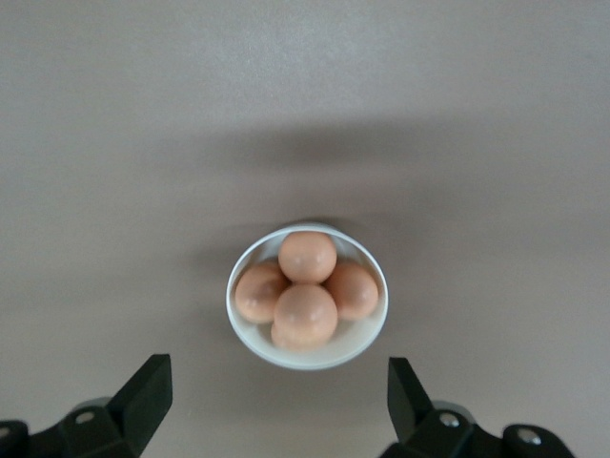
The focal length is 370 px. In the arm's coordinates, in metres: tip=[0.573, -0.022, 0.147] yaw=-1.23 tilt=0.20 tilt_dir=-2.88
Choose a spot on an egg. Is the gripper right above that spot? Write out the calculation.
Egg: at (350, 285)
Going straight down, the gripper lands at: (292, 271)
Gap right in the picture ≈ 0.042 m
Gap up in the picture ≈ -0.014 m
Picture right, in the arm's axes = (cos(yaw), sin(yaw)) = (cos(-1.23), sin(-1.23)) = (0.334, -0.942)
Picture up, in the arm's axes = (-sin(yaw), cos(yaw)) = (0.942, 0.334)
Move = gap right × picture right + gap up × picture up = 0.042 × (0.334, -0.942) + (-0.014) × (0.942, 0.334) = (0.001, -0.044) m
New position = tip + move = (0.573, -0.022) + (0.001, -0.044) = (0.574, -0.066) m
Distance to move = √(0.001² + (-0.044)²) = 0.044 m
Lined up (within 0.02 m)? 0.044 ≥ 0.02, so no
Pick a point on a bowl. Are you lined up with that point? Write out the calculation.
Bowl: at (353, 338)
Going straight down, the gripper lands at: (292, 271)
Gap right in the picture ≈ 0.046 m
Gap up in the picture ≈ -0.066 m
Picture right, in the arm's axes = (cos(yaw), sin(yaw)) = (cos(-1.23), sin(-1.23)) = (0.334, -0.942)
Picture up, in the arm's axes = (-sin(yaw), cos(yaw)) = (0.942, 0.334)
Move = gap right × picture right + gap up × picture up = 0.046 × (0.334, -0.942) + (-0.066) × (0.942, 0.334) = (-0.047, -0.065) m
New position = tip + move = (0.573, -0.022) + (-0.047, -0.065) = (0.526, -0.087) m
Distance to move = √((-0.047)² + (-0.065)²) = 0.080 m
Lined up (within 0.02 m)? 0.080 ≥ 0.02, so no
